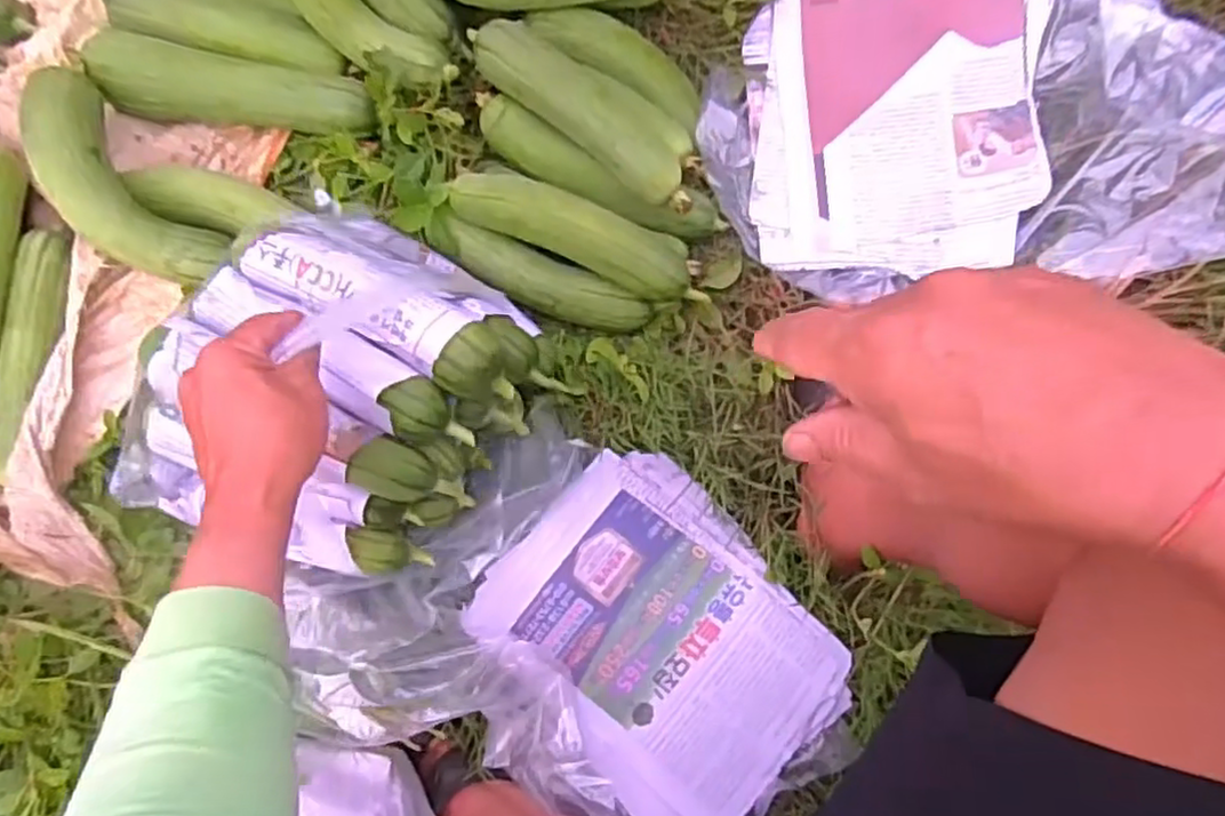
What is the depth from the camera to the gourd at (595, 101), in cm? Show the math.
Edge pixels: (475, 37), (684, 198)
Physical size across the view ≈ 23.5 cm
Size in pixels = sqrt((684 - 475)^2 + (198 - 37)^2) = 264 px
Focal length ≈ 770 px
Distance from the camera = focal length * physical size / size in pixels = 770 * 23.5 / 264 = 68.5 cm
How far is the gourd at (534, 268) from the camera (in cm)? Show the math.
Edge pixels: (426, 226), (641, 329)
Physical size across the view ≈ 22.0 cm
Size in pixels = sqrt((641 - 426)^2 + (329 - 226)^2) = 238 px
Distance from the camera = focal length * physical size / size in pixels = 770 * 22.0 / 238 = 71.2 cm
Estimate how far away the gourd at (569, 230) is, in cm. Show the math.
Edge pixels: (452, 180), (691, 286)
Physical size across the view ≈ 23.0 cm
Size in pixels = sqrt((691 - 452)^2 + (286 - 180)^2) = 261 px
Distance from the camera = focal length * physical size / size in pixels = 770 * 23.0 / 261 = 67.9 cm
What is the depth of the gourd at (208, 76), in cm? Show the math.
Edge pixels: (80, 61), (374, 124)
Physical size across the view ≈ 28.3 cm
Size in pixels = sqrt((374 - 80)^2 + (124 - 61)^2) = 301 px
Distance from the camera = focal length * physical size / size in pixels = 770 * 28.3 / 301 = 72.4 cm
